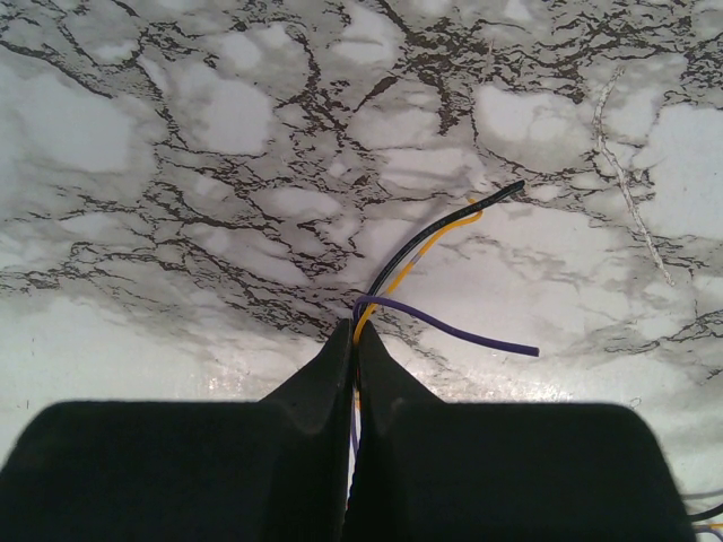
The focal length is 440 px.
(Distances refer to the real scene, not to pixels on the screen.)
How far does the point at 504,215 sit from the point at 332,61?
0.070 meters

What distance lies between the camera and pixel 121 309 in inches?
5.65

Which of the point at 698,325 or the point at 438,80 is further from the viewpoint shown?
the point at 698,325

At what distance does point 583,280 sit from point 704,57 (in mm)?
75

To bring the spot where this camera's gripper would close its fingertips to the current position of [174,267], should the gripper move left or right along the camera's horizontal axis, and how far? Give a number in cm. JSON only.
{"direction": "left", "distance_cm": 5.3}

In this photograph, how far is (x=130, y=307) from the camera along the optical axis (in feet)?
0.471

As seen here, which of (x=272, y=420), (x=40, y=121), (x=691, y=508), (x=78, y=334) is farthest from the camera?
(x=691, y=508)

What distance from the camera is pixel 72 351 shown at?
0.482 feet

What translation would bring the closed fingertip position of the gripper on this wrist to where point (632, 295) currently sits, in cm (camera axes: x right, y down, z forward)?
(10.2, -1.0, 0.5)

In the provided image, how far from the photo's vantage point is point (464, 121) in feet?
0.435

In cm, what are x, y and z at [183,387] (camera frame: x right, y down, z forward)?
(-6.2, 4.0, 15.4)

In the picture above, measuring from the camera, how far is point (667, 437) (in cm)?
17.6

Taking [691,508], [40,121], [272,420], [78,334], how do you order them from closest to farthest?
[272,420] < [40,121] < [78,334] < [691,508]

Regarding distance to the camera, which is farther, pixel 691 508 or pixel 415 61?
pixel 691 508

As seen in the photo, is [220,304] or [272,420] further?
[220,304]

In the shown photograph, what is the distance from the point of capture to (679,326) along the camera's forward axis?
0.161 meters

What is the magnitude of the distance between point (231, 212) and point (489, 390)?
11.1 centimetres

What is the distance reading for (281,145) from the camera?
0.430ft

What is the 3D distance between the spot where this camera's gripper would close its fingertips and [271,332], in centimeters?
2.4

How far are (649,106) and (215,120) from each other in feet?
0.431

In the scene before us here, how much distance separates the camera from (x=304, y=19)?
4.76 inches

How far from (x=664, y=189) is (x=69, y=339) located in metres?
0.202

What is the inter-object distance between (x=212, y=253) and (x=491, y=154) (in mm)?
92

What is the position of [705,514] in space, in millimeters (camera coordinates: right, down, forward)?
(149, 105, 190)

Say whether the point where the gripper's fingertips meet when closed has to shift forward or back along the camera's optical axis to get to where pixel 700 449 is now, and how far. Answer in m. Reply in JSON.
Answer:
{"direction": "forward", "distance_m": 0.030}

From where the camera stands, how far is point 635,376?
0.166 meters

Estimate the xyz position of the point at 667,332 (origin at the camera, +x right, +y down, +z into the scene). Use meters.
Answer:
(0.112, 0.022, 0.161)
